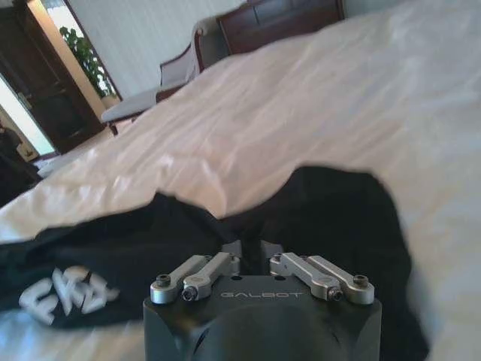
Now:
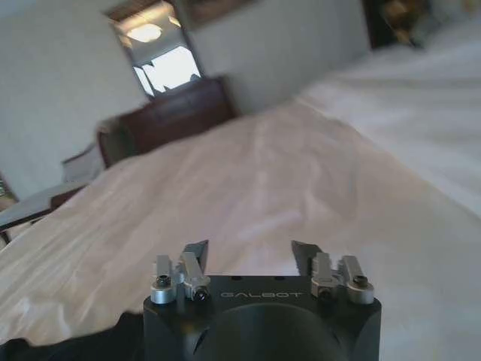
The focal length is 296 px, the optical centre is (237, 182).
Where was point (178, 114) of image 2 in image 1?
[278, 16]
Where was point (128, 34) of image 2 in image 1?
out of view
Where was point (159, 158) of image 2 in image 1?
[268, 53]
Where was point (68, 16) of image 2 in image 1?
out of view
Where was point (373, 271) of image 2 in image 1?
out of view
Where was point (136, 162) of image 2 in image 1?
[240, 59]
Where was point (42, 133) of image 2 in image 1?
[142, 33]
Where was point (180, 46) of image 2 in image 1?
out of view
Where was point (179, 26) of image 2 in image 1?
out of view
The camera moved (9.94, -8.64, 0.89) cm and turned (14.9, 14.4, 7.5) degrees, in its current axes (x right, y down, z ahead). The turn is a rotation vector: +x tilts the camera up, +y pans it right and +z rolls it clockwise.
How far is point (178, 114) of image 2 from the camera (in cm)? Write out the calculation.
In image 1: (278, 16)
Lens distortion: small
Without the rotation = (278, 16) rotated by (-14.9, -14.4, -7.5) degrees = (187, 107)
Parallax in x = 187 - 178 = 9 px, too small to triangulate
Depth ≈ 295.7 cm
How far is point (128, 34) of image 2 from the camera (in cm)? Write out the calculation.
In image 1: out of view, so can't triangulate
Depth ≈ 309.4 cm
